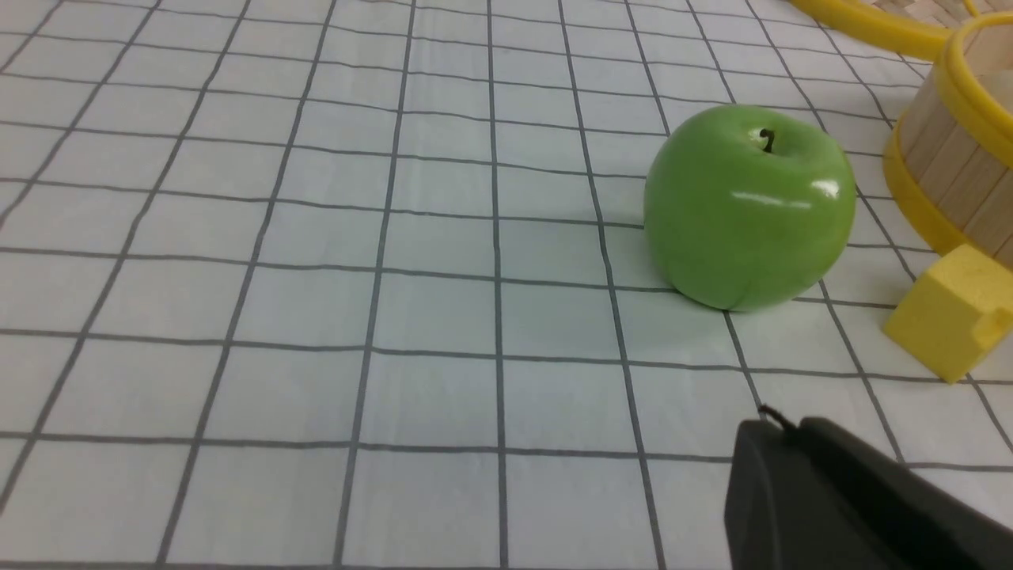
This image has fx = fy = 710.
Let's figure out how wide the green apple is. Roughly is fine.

3 in, roughly.

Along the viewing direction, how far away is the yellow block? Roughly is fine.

Depth: 11 in.

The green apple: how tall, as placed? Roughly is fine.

Its top is 3 in up.

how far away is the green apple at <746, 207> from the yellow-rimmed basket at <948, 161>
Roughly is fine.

About 6 in, straight-line.

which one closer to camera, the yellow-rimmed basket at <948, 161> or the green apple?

The green apple sits closer.

